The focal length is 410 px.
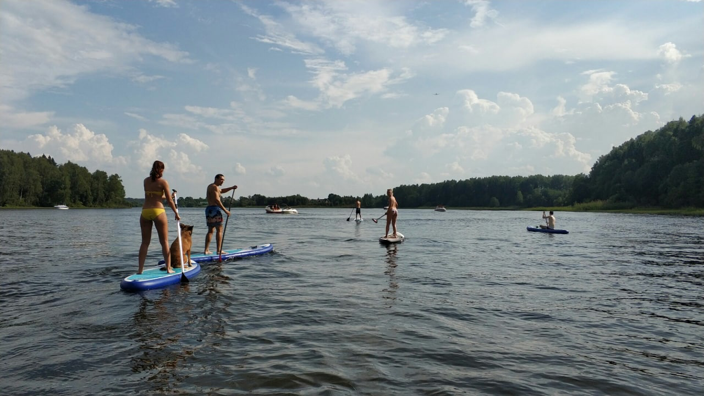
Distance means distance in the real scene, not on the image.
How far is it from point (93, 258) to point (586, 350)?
1680cm

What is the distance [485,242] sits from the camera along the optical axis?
26.2 meters

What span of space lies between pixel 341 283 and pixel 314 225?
3531 cm

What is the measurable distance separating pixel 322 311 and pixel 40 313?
17.8 feet

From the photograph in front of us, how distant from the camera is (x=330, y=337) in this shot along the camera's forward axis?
22.2 feet

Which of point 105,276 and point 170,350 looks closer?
point 170,350

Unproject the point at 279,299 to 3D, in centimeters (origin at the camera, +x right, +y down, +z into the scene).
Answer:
(-166, 232, 947)

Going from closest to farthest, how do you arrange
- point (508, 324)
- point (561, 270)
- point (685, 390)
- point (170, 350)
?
point (685, 390) → point (170, 350) → point (508, 324) → point (561, 270)

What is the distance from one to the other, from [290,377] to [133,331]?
11.1 ft

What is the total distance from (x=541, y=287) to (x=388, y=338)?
6443mm

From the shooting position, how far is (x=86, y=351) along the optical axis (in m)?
6.03

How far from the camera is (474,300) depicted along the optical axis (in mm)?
9750

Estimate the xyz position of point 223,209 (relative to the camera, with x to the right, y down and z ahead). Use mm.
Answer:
(-4436, 388, 14266)

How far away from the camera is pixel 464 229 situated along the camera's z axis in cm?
4078

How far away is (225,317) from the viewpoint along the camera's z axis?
7922 mm

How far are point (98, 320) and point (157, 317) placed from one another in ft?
3.20

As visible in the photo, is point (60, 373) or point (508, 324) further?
point (508, 324)

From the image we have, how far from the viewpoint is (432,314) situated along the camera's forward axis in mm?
8398

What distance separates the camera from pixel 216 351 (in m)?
6.16

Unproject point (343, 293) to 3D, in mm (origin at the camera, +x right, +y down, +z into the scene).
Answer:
(-209, 2349, 10148)

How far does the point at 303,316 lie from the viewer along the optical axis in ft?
26.5

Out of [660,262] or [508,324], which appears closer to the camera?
[508,324]

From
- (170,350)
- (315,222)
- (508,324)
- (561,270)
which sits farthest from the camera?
(315,222)
